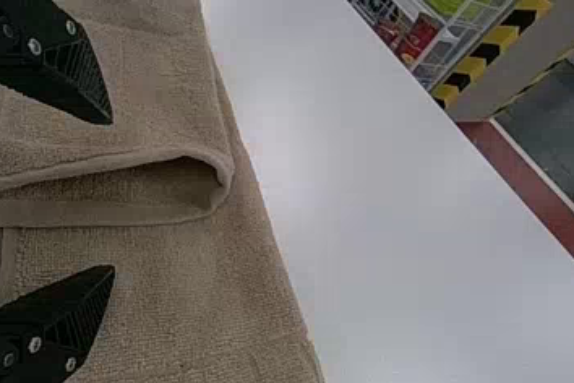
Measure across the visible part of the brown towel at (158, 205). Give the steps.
True size ≈ 16.1 cm
Edges: (2, 258), (251, 175)
Apparent size = √((251 - 2)² + (258 - 175)²) = 262 px
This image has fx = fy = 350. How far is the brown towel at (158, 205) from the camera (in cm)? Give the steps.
Distance = focal length · true size / apparent size = 350 · 16.1 / 262 = 21.5 cm
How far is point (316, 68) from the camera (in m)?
0.431
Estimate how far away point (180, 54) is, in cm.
31.1
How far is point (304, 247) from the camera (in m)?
0.263
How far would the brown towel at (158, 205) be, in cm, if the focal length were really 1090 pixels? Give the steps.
Distance = focal length · true size / apparent size = 1090 · 16.1 / 262 = 67.0 cm
